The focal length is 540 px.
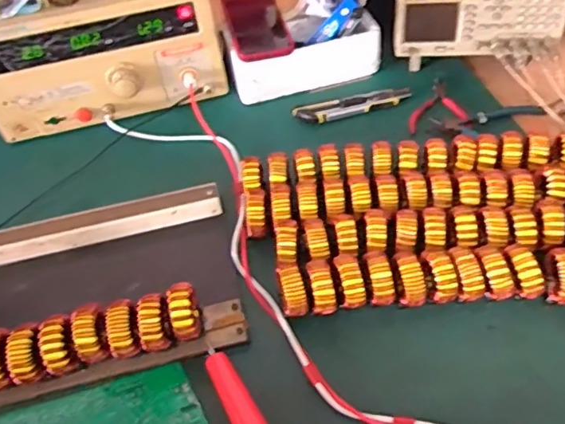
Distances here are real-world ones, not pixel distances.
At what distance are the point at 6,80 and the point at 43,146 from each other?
0.322ft

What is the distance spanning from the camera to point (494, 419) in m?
0.45

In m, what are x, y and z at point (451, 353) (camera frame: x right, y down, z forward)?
(0.155, 0.129, 0.490)

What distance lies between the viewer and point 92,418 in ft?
1.47

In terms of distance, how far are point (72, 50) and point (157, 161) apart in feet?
0.56

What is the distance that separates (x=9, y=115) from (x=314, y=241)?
455 millimetres

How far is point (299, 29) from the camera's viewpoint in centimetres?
79.9

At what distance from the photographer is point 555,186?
1.826ft

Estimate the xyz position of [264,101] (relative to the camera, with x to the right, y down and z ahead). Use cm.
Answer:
(-2.5, -15.8, 77.5)

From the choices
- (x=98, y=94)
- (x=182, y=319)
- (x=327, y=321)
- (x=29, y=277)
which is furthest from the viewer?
(x=98, y=94)

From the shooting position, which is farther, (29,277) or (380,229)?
(29,277)

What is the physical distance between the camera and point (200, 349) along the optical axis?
0.51 metres

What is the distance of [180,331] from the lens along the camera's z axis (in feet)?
1.59

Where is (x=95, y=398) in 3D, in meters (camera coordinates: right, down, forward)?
(-0.159, 0.158, 0.462)

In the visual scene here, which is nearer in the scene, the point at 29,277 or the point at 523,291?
the point at 523,291

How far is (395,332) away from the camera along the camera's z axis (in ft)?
1.68

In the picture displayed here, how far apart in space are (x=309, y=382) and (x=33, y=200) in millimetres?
412

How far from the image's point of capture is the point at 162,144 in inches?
28.41

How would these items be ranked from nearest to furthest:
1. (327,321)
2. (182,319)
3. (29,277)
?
(182,319) < (327,321) < (29,277)

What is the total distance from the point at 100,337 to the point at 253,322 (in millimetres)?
141

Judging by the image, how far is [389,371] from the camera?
19.26 inches

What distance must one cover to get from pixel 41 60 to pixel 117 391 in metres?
0.43

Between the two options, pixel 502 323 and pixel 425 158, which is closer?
pixel 502 323
